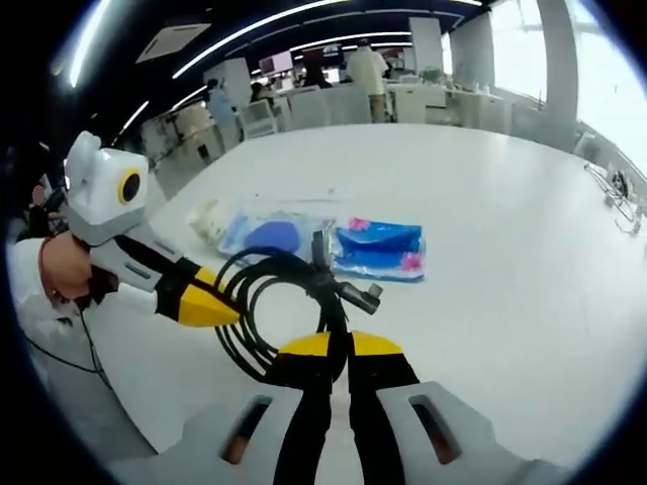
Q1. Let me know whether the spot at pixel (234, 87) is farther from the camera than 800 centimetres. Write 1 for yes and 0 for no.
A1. 0

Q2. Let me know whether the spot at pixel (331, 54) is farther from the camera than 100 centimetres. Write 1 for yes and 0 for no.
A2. 1

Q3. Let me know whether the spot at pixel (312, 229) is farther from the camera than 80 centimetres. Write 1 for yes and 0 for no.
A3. 0

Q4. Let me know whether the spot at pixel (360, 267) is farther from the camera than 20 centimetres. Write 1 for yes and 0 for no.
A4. 1

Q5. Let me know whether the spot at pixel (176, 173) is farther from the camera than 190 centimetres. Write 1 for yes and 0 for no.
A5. 1

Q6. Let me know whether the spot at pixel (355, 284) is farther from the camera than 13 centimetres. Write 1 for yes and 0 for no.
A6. 1

